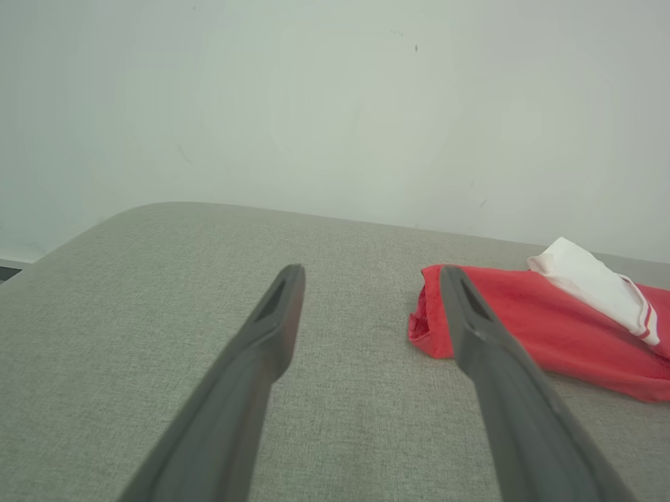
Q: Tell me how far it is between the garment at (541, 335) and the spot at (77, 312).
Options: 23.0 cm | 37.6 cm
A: 37.6 cm
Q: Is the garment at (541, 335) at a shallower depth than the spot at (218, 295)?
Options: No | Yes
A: Yes
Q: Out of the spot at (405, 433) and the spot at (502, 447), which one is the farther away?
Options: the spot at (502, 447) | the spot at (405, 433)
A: the spot at (405, 433)
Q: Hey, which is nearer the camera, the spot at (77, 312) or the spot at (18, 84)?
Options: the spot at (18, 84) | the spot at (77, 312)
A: the spot at (77, 312)
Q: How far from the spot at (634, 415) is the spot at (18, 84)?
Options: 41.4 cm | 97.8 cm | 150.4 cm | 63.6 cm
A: 97.8 cm
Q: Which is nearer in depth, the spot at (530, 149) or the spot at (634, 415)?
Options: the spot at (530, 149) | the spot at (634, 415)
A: the spot at (634, 415)
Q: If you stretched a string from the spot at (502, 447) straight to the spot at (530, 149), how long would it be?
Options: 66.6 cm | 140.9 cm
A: 66.6 cm
